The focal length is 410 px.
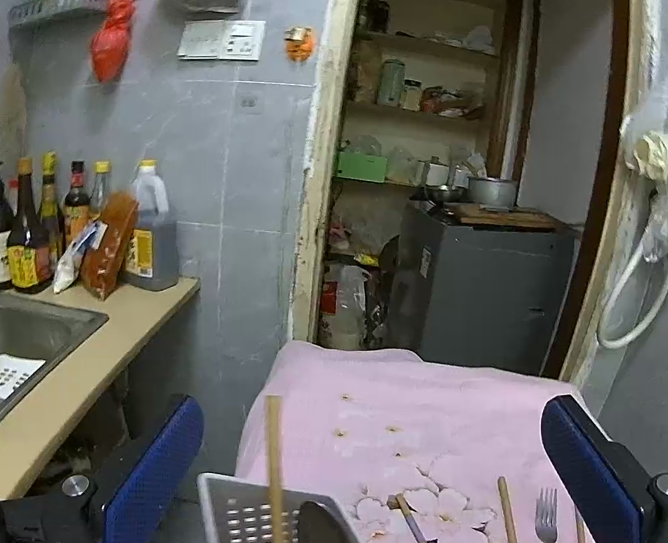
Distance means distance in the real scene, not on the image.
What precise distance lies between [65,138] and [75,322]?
0.47 meters

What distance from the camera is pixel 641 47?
26.37 inches

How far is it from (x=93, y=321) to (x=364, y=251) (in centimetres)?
159.6

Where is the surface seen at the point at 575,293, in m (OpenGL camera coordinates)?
(0.635, -0.055, -0.949)

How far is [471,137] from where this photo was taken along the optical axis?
2016 millimetres

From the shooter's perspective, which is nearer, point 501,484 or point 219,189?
point 501,484

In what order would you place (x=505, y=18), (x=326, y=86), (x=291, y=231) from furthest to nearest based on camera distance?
(x=505, y=18), (x=291, y=231), (x=326, y=86)

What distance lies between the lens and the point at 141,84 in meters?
0.74

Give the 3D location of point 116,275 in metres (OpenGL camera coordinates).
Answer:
(-0.433, -0.005, -0.731)

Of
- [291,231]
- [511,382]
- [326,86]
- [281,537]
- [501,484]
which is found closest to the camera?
[281,537]

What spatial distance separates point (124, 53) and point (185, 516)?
123.2cm

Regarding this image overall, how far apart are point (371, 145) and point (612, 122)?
1.38 m

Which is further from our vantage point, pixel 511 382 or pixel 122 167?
pixel 122 167

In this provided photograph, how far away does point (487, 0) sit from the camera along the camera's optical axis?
174.5 centimetres

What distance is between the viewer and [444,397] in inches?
21.11

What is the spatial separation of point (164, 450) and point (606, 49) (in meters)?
1.57

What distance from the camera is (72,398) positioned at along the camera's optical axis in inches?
16.77

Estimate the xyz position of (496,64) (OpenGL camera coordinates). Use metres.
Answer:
(0.832, 1.103, -1.843)

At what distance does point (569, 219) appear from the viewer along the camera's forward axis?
1302 millimetres

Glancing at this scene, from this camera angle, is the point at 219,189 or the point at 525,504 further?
the point at 219,189

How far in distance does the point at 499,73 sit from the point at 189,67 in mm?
1701

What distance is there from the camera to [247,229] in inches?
32.82

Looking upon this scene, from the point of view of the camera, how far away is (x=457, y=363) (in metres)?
1.31
